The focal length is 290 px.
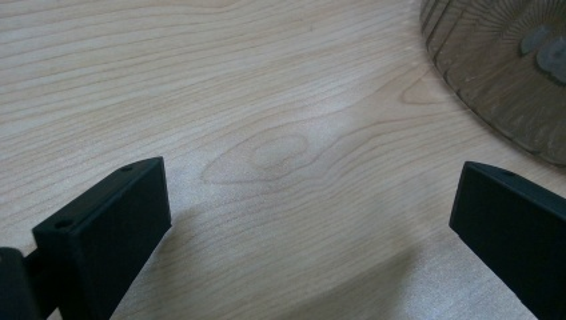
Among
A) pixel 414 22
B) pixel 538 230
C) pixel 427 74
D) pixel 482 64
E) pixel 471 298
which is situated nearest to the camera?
pixel 538 230

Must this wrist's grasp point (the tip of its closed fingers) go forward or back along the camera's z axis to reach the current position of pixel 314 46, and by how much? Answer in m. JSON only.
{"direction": "forward", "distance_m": 0.036}

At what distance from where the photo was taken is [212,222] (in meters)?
0.101

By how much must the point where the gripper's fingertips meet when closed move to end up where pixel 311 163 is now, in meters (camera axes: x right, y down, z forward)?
(0.002, -0.006, 0.003)

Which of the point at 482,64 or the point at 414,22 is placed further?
the point at 414,22

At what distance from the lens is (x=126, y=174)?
7.4 centimetres

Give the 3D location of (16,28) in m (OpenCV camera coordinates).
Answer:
(-0.125, -0.062, 0.135)

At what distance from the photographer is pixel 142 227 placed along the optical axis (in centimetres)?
7.3

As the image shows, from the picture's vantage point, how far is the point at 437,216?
0.110 m

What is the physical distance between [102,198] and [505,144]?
15.6cm

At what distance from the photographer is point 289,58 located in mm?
144

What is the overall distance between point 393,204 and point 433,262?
0.93 inches

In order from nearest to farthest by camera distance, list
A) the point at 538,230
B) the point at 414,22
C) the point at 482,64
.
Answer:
the point at 538,230, the point at 482,64, the point at 414,22

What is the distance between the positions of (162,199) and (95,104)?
0.219 ft

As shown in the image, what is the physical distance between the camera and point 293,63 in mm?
142

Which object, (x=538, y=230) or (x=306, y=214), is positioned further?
(x=306, y=214)

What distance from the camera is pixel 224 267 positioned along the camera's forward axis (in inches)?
3.72

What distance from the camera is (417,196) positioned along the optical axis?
114 millimetres

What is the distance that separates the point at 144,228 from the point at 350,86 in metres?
0.107

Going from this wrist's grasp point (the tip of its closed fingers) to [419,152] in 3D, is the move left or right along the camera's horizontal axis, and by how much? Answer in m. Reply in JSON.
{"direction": "right", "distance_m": 0.049}

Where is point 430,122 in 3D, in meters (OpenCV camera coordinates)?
(0.068, -0.018, 0.133)

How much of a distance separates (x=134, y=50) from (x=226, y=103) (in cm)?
5.4

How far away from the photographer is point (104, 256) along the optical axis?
0.060 m

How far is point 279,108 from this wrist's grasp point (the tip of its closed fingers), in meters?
0.035

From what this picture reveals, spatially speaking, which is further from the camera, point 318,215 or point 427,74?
point 427,74

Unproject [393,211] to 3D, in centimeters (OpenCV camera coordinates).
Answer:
(4.2, 1.9, 11.0)

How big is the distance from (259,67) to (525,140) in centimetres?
12.3
